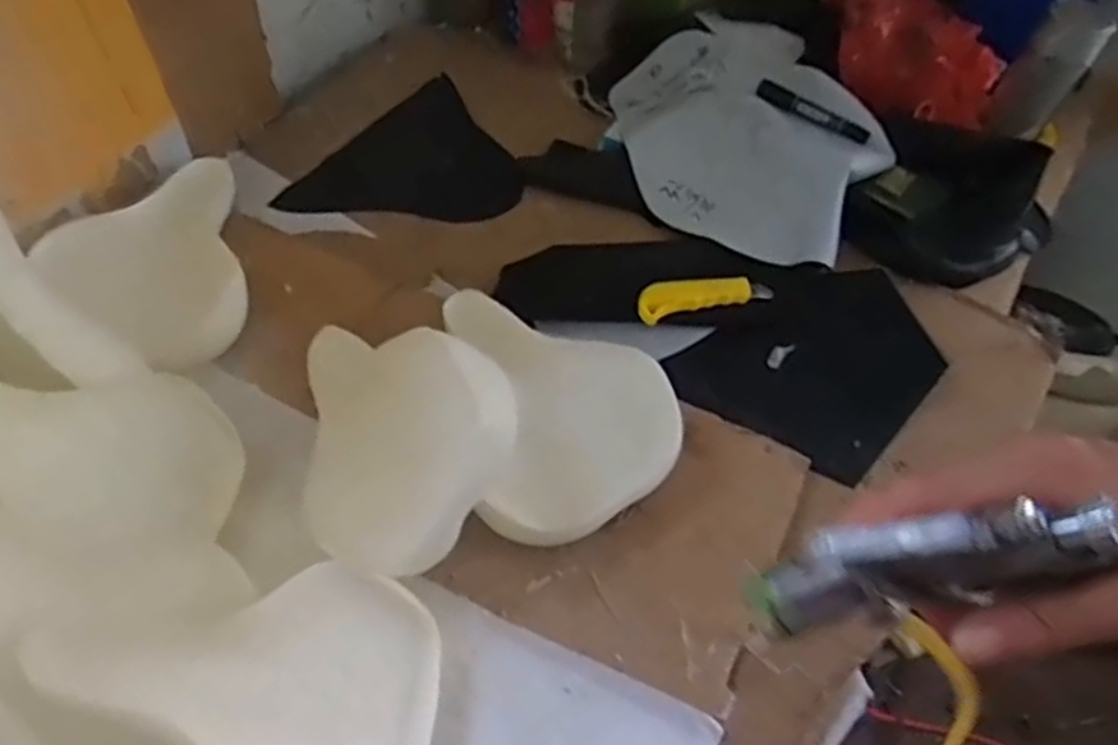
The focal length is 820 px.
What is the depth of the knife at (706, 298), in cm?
80.7
